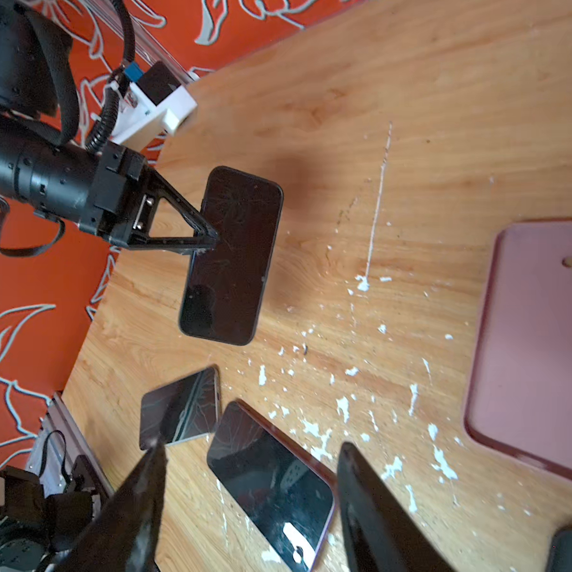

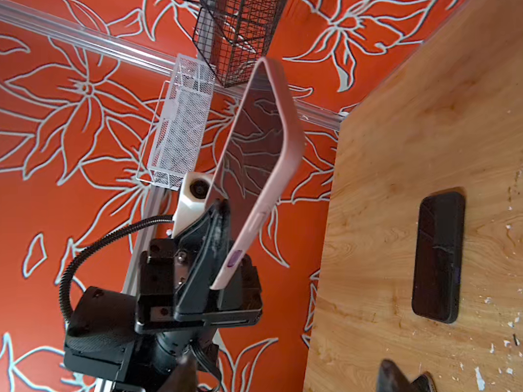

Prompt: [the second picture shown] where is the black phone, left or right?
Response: Right.

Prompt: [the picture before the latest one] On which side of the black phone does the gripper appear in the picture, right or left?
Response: Right.

